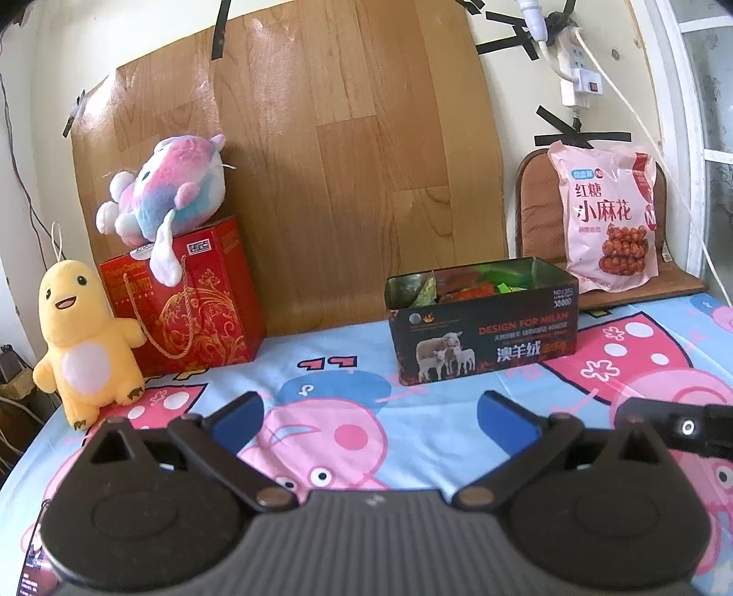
So how far away from us is the yellow plush near (87,342) in this picture? About 31.7 cm from the camera.
So how far away from us is the pink snack bag near (607,216) in this picture? About 39.2 cm from the camera.
So how far away from us is the wood-pattern panel near (321,161) in this picture? About 45.0 cm from the camera.
So how far away from us is the red gift bag near (183,298) in this picture? About 40.4 cm from the camera.
